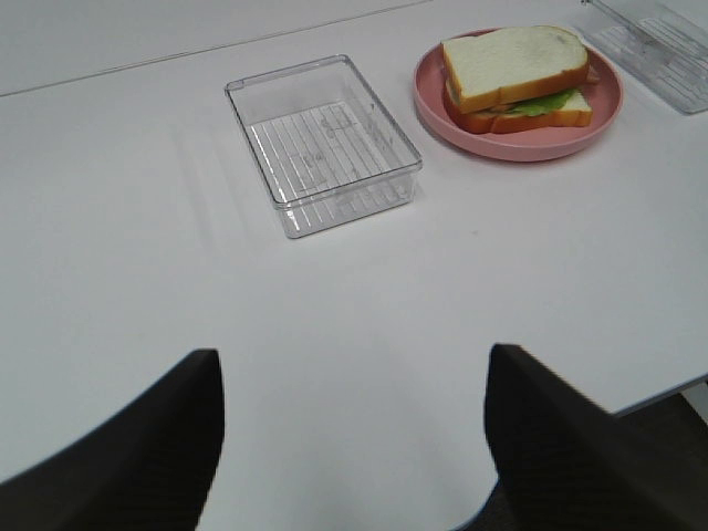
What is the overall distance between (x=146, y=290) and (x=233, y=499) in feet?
0.61

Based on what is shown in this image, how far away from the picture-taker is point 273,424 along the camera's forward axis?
0.37 meters

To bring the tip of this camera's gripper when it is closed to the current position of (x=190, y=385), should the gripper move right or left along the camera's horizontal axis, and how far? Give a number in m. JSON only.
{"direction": "left", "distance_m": 0.029}

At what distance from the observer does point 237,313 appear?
1.404 ft

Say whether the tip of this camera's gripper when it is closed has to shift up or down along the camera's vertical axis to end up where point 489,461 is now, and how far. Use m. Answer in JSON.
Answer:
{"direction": "down", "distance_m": 0.107}

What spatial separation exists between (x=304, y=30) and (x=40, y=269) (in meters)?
0.43

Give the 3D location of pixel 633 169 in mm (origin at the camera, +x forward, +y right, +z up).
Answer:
(517, 264, 67)

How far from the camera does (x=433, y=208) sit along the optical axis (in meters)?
0.49

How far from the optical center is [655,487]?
6.7cm

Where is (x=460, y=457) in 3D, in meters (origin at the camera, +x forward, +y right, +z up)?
(0.348, 0.069, -0.137)

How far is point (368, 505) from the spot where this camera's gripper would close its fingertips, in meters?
0.25

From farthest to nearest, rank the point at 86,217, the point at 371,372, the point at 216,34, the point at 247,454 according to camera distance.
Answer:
the point at 216,34 > the point at 86,217 > the point at 371,372 > the point at 247,454

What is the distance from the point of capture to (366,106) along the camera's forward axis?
0.55 m

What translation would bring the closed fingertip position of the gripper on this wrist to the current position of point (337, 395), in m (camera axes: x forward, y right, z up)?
(0.259, -0.010, -0.075)

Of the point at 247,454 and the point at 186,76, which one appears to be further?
the point at 186,76

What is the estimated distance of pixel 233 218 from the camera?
49.6 cm

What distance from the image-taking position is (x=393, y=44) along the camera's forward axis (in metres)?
0.68

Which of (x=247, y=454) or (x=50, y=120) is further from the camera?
(x=50, y=120)

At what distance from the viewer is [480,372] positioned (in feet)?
1.27

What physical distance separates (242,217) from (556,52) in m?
0.35

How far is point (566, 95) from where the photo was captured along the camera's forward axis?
1.800 ft

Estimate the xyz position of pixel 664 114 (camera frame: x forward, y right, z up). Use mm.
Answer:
(569, 322, 131)

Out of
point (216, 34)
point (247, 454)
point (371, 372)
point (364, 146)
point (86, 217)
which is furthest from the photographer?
point (216, 34)

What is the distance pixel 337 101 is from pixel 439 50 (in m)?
0.13

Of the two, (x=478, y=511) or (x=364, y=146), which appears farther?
(x=364, y=146)

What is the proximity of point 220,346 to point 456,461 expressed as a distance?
18.5cm

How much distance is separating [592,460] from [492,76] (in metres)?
0.50
